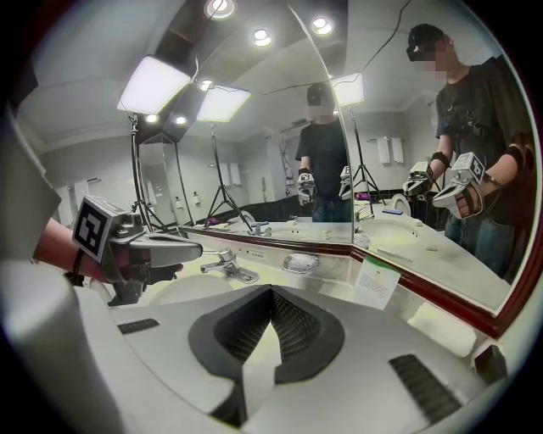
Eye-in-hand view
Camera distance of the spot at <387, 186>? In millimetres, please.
The camera is 1505 millimetres from the spot at <387, 186>.
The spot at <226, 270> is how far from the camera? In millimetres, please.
It's 497 millimetres away.
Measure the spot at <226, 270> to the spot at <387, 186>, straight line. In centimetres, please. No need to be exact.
About 227 centimetres apart.
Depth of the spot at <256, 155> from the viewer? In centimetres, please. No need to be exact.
The depth is 206 centimetres.
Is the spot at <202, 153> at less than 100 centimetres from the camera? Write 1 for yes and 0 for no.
0
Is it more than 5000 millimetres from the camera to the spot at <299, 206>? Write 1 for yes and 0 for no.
0
